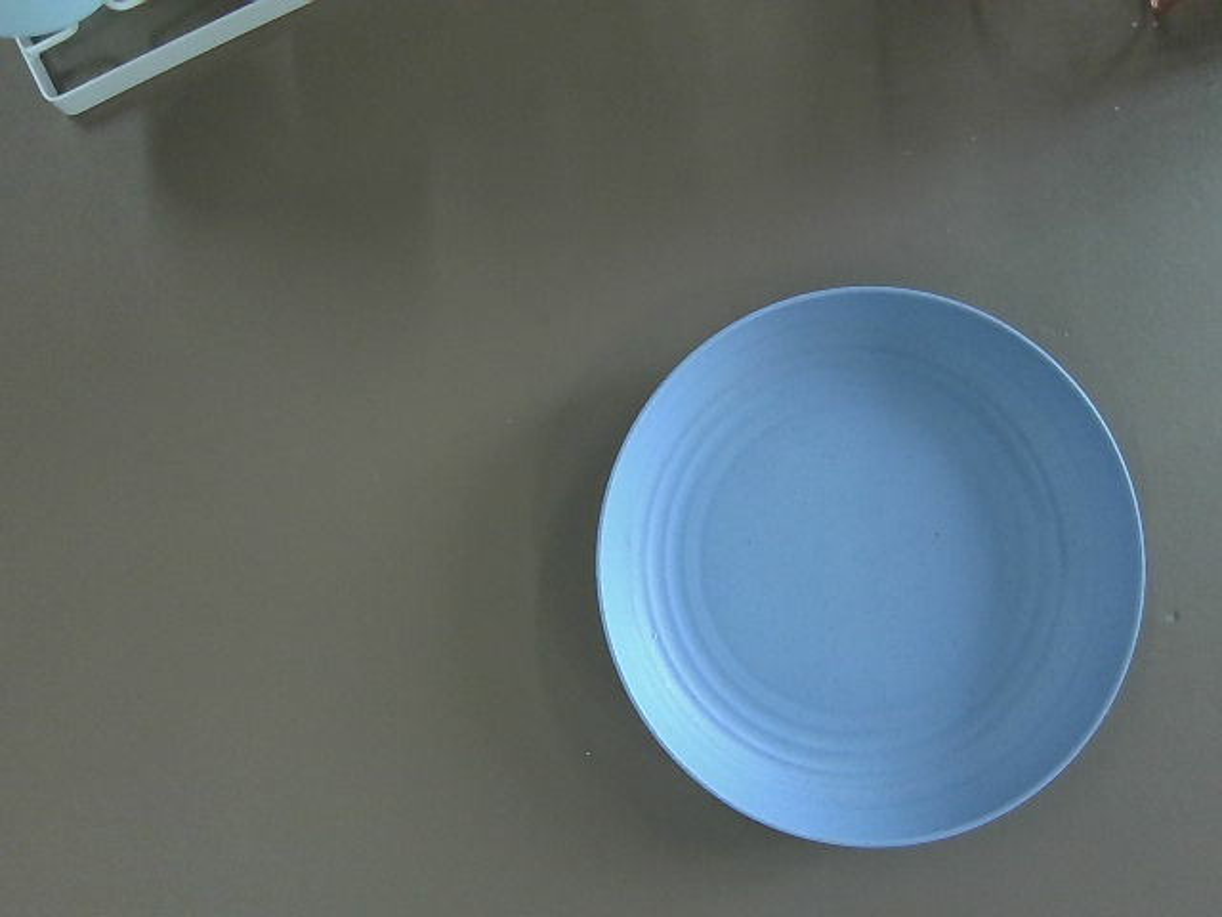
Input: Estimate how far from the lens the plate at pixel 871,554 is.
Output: around 15.3 inches
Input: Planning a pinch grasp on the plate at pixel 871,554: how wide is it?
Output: around 9.0 inches
